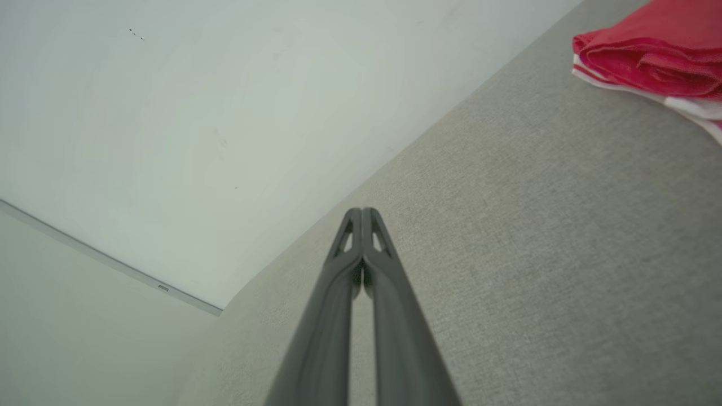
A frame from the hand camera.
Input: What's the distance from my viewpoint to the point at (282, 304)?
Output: Looks like 16 in.
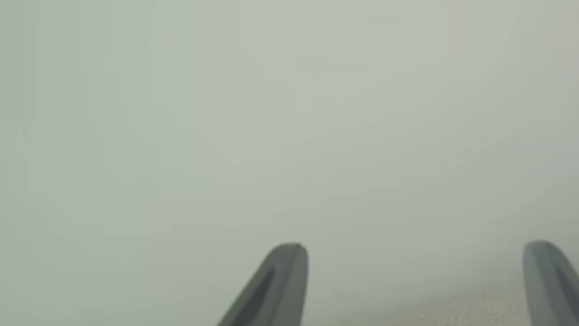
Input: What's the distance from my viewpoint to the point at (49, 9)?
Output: Looks like 22 in.
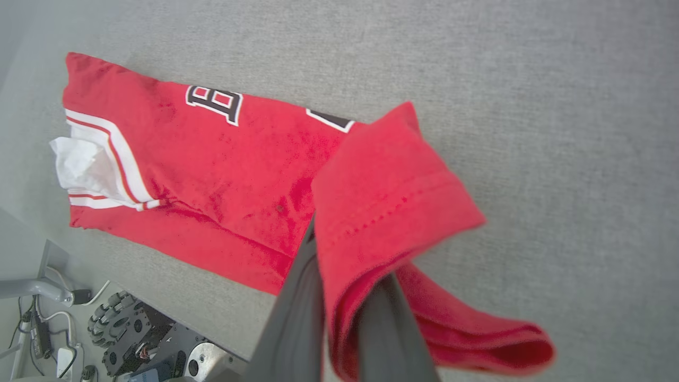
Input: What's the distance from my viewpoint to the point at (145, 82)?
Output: Looks like 9 in.
